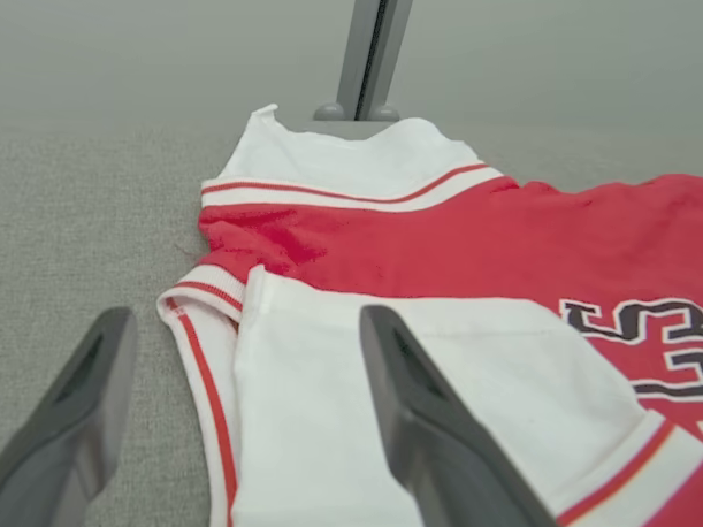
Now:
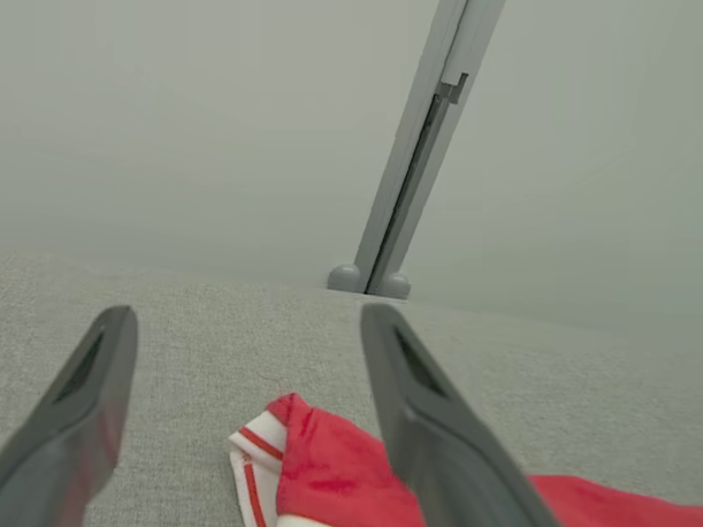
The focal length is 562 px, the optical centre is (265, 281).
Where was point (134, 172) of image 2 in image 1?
[81, 25]
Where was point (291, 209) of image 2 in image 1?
[261, 45]
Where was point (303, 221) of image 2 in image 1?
[276, 57]
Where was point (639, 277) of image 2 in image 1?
[647, 76]
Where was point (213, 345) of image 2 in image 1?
[167, 180]
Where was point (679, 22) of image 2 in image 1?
out of view
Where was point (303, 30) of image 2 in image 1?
out of view
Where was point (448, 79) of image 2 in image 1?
out of view
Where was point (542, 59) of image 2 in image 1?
out of view
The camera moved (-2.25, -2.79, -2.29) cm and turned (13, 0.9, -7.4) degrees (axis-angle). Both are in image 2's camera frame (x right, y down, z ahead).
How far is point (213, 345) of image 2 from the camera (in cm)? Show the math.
Same point in image 1: (167, 180)
Lens distortion: small
With the camera's turn undone = (167, 180) rotated by (-13, -0.9, 7.4) degrees = (165, 296)
Shift in y = 296 − 345 = -49 px
Pixels from centre = 296 − 281 = 15 px
Depth = (focal length × move down − pixels from centre × move ahead) ÷ shift = (562 × (-2.79) − 15 × (-2.29)) ÷ (-49) = (-1567.98 − (-34.35)) ÷ (-49) = -1533.63 ÷ (-49) = 31.3 cm
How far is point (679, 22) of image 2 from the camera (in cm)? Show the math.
Same point in image 1: out of view, so can't triangulate
Depth by eye ≈ 61.9 cm
